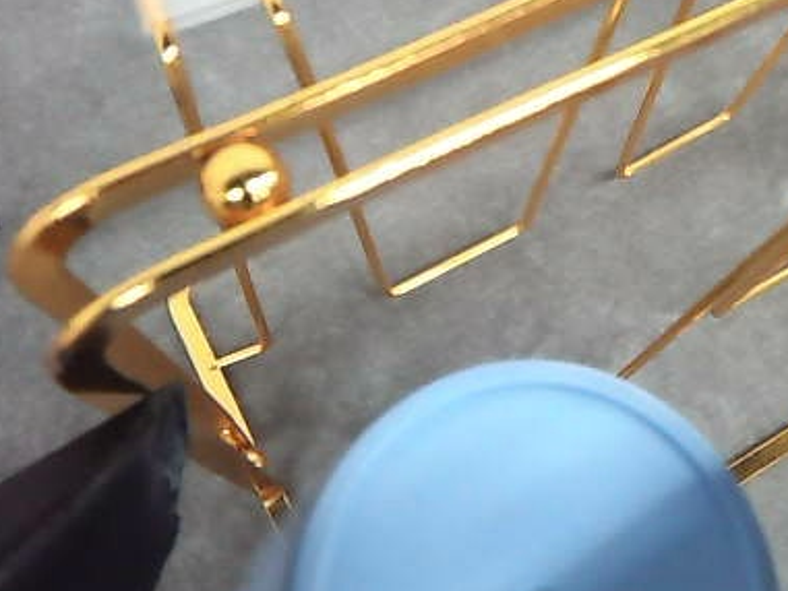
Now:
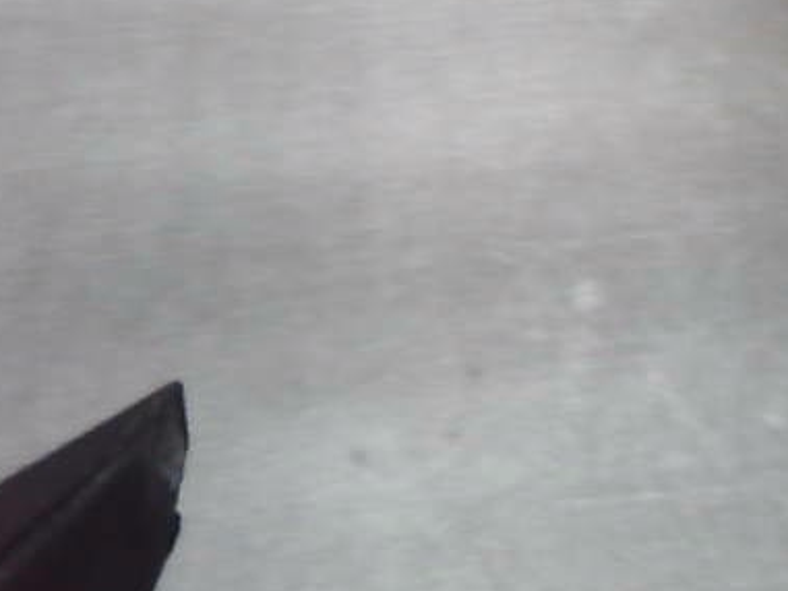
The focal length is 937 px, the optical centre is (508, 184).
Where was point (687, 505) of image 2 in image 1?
out of view
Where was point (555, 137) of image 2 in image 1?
out of view
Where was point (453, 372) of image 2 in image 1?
out of view
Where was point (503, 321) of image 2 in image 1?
out of view
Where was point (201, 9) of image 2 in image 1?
out of view
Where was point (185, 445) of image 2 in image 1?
on the gripper
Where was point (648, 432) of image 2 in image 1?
out of view
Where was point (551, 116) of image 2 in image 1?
out of view
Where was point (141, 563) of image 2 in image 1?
on the gripper
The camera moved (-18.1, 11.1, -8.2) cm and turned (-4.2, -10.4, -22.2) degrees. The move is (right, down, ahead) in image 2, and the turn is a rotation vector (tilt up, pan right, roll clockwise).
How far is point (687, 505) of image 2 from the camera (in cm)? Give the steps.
In image 1: out of view, so can't triangulate
Depth ≈ 28.6 cm
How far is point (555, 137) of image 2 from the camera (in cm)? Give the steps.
In image 1: out of view, so can't triangulate
Depth ≈ 32.2 cm
